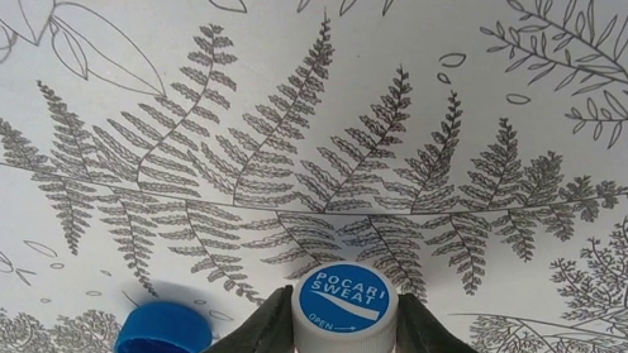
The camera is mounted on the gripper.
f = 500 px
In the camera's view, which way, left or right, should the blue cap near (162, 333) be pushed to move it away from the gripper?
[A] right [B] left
[B] left
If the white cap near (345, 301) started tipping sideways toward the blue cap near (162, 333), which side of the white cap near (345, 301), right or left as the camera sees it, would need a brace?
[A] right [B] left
[B] left
